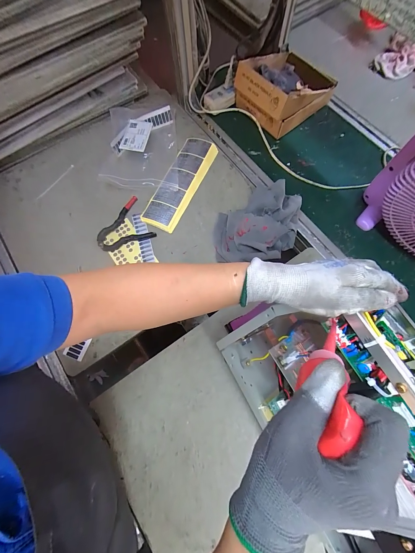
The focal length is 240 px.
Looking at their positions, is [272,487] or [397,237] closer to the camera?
[272,487]

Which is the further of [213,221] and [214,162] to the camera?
[214,162]

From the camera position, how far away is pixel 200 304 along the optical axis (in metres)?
0.26

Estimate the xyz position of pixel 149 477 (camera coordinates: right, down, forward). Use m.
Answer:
(-0.105, 0.366, 0.433)

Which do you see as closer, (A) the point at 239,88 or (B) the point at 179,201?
(B) the point at 179,201

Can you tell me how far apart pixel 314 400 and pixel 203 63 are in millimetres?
812

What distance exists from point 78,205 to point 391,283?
2.172 feet

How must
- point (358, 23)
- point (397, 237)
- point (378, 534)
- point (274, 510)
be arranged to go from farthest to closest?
point (358, 23) → point (397, 237) → point (378, 534) → point (274, 510)

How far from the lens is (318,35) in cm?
94.8

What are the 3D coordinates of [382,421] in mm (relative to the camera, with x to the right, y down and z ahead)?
(100, 83, 136)

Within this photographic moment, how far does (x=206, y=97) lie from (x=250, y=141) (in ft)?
0.60

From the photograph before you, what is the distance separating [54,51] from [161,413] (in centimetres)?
80.1

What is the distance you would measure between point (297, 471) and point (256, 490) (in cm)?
3.6

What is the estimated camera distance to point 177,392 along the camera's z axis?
1.551 feet

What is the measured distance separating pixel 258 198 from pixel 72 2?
0.55 metres

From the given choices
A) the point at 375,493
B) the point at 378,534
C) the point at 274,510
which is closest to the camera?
the point at 375,493

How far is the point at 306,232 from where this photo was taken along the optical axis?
0.58 metres

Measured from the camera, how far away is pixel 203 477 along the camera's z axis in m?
0.43

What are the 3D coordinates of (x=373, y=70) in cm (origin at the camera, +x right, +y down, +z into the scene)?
(54.2, -67.1, 77.5)

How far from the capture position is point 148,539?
0.40 meters

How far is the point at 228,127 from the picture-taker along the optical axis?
67.6 centimetres

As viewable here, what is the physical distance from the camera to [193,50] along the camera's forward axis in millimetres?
627

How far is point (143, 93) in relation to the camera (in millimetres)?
684
